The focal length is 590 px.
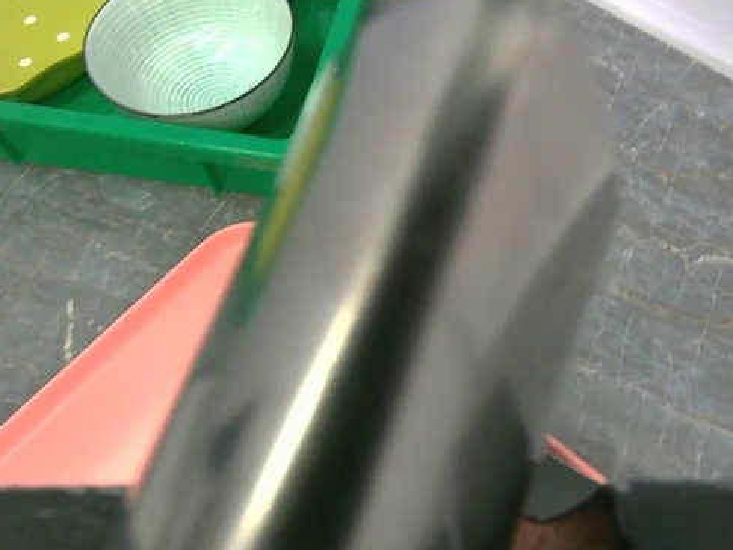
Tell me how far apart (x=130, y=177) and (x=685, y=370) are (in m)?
0.327

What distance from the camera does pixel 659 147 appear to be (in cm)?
34.5

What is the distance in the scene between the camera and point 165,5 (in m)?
0.353

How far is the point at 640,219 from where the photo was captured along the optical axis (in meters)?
0.324

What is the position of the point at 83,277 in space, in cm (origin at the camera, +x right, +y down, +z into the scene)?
(-15.5, 0.2, 33.5)

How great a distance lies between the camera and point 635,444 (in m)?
0.271

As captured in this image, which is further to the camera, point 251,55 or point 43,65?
point 43,65

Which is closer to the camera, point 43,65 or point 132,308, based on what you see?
point 132,308

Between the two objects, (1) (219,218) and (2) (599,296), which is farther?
(1) (219,218)

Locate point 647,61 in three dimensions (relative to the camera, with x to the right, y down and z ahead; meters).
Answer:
(0.182, -0.138, 0.374)

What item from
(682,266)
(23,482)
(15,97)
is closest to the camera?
(23,482)

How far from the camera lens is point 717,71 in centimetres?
36.7

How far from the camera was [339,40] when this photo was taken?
315 millimetres

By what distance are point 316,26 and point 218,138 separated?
154mm

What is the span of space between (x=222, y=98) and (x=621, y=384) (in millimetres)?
274

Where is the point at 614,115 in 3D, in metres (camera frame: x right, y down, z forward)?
(0.153, -0.098, 0.357)

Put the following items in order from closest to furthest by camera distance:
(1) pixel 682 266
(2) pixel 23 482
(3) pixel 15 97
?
(2) pixel 23 482, (1) pixel 682 266, (3) pixel 15 97

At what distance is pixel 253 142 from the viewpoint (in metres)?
0.287

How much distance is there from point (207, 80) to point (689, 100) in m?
0.296

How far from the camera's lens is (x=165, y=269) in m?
0.333

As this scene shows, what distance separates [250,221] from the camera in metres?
0.342

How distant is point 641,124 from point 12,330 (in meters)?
0.377

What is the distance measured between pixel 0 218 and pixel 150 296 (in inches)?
4.69
